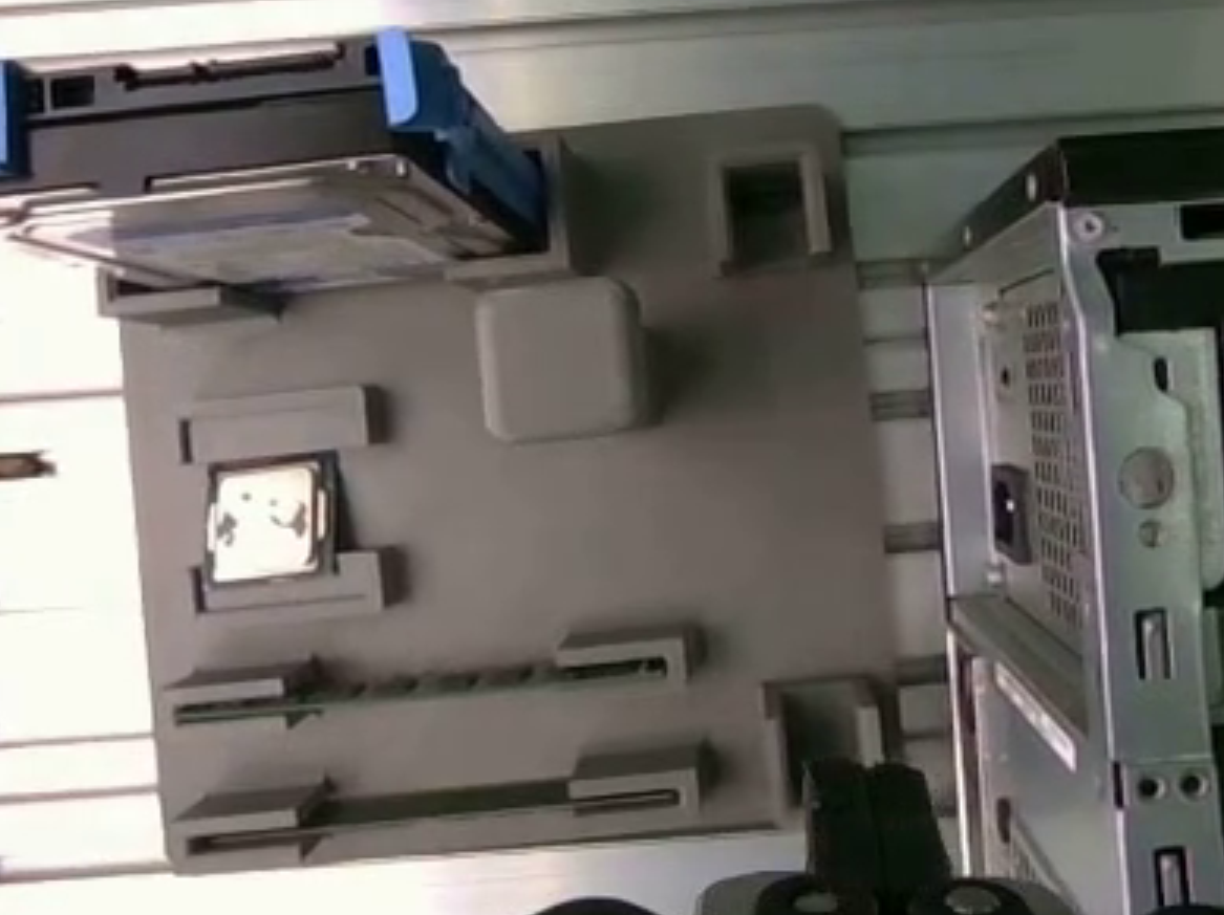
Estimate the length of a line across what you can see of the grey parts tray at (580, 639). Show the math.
Physical size ≈ 21.8 cm
Opposite edges: (140, 526), (877, 459)
Apparent size = √((877 - 140)² + (526 - 459)²) = 740 px
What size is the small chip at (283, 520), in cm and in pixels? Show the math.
Physical size ≈ 3.5 cm
Opposite edges: (207, 527), (329, 516)
Apparent size = √((329 - 207)² + (527 - 516)²) = 122 px
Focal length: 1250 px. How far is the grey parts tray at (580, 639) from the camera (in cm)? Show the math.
Distance from the camera = focal length × physical size / apparent size = 1250 × 21.8 / 740 = 36.8 cm
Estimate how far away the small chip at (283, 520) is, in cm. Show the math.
Distance from the camera = focal length × physical size / apparent size = 1250 × 3.5 / 122 = 35.9 cm
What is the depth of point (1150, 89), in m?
0.381
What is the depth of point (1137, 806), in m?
0.199
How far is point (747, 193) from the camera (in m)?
0.353
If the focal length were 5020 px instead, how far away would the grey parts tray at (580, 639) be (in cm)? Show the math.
Distance from the camera = focal length × physical size / apparent size = 5020 × 21.8 / 740 = 147.9 cm
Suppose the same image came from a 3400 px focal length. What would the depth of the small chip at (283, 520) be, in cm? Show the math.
Distance from the camera = focal length × physical size / apparent size = 3400 × 3.5 / 122 = 97.5 cm
